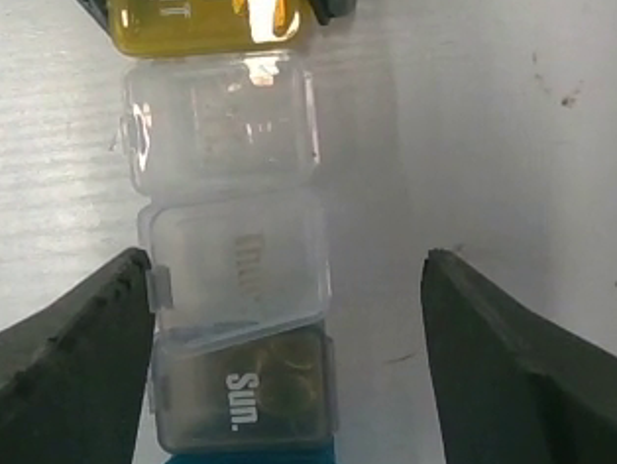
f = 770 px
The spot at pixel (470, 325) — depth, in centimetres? 11.3 cm
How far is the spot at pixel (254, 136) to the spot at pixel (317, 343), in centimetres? 4.6 cm
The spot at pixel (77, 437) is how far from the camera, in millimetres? 99 mm
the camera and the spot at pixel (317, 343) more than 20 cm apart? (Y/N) N
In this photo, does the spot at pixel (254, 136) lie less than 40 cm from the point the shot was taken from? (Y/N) Y
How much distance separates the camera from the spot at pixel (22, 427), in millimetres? 80 mm
